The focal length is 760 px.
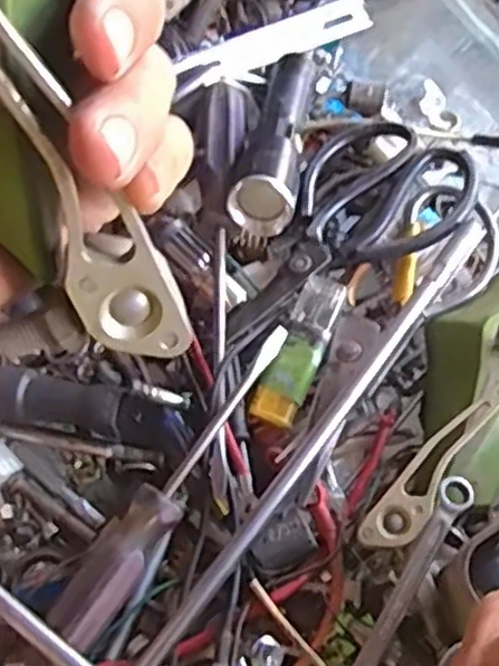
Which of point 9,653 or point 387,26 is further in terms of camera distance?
point 387,26

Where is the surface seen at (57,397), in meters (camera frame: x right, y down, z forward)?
(-0.096, 0.033, 0.384)

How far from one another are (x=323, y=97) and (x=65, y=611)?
35.9 cm

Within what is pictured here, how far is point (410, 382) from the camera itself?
1.348 ft

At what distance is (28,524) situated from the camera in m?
0.374

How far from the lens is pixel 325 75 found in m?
0.518

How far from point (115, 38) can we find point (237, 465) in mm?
249

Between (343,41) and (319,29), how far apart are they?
0.061ft

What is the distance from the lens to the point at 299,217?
42.8cm

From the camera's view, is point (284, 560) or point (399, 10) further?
point (399, 10)

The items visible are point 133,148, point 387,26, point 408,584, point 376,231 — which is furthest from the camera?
point 387,26

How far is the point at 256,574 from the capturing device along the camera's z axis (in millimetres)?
345

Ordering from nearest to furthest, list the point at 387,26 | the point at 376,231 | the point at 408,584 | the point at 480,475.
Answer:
the point at 408,584
the point at 480,475
the point at 376,231
the point at 387,26

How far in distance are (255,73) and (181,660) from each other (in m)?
0.360

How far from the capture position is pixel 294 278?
1.342ft

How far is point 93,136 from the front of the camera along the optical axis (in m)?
0.145

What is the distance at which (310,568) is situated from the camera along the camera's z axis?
348mm

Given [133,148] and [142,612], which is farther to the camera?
[142,612]

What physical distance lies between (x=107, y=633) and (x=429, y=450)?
168mm

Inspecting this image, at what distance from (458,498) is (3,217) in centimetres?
24.5

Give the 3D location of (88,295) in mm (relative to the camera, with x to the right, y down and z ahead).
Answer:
(-37, -9, 179)

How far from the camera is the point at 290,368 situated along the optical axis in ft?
1.259

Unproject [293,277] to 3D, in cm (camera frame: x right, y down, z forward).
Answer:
(2.3, -2.9, 40.9)
